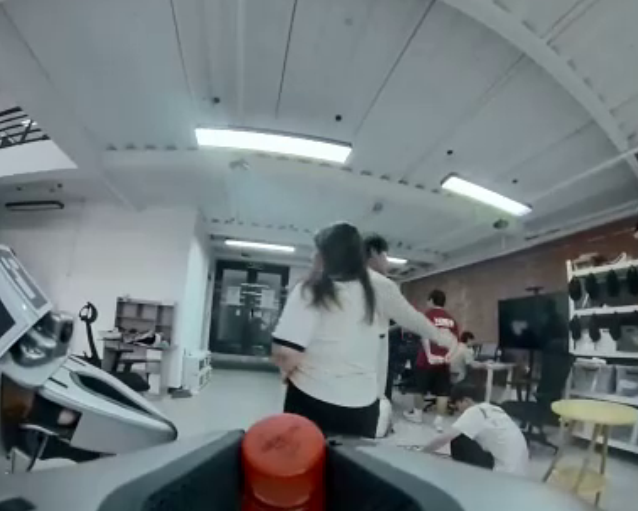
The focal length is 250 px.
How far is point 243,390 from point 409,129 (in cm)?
415.8

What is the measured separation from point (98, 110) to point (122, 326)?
287.9 centimetres

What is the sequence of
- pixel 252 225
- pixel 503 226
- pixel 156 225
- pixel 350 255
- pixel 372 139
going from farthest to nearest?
pixel 252 225
pixel 156 225
pixel 503 226
pixel 372 139
pixel 350 255

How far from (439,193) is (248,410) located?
3.79 m

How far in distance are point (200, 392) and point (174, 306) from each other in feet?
4.57

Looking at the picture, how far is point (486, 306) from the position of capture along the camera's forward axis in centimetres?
418.6

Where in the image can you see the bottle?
(282, 510)

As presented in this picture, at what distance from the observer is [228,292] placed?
493.9cm

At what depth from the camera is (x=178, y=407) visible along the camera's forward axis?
246.4cm

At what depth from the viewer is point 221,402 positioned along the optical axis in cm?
293.9

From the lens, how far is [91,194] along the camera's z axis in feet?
10.48

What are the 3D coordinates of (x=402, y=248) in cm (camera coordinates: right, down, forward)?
(169.2, -16.2, 518.0)

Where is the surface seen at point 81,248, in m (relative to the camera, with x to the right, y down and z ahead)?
(-3.806, -0.288, 3.139)

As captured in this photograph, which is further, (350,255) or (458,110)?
(458,110)

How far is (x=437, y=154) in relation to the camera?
8.513 feet

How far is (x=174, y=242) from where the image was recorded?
357.3 centimetres

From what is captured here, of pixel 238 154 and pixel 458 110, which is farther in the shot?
pixel 238 154

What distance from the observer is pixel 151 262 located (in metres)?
3.39
